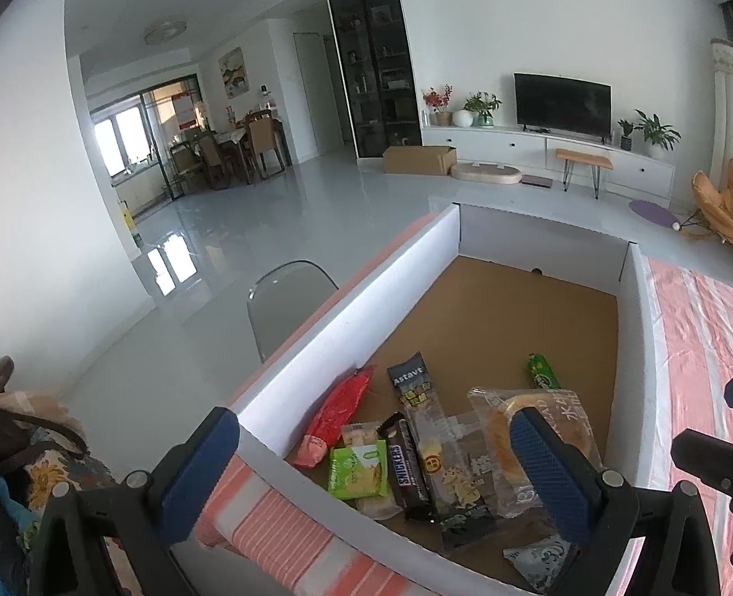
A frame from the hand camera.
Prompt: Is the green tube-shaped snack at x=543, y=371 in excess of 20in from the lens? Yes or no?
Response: No.

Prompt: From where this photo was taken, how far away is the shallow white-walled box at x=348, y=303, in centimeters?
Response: 32.4

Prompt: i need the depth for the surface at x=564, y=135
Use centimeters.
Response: 210.0

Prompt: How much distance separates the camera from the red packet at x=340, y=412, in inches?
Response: 11.3

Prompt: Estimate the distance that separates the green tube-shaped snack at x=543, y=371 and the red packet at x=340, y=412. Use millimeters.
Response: 213

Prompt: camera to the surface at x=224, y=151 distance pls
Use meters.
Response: 3.700

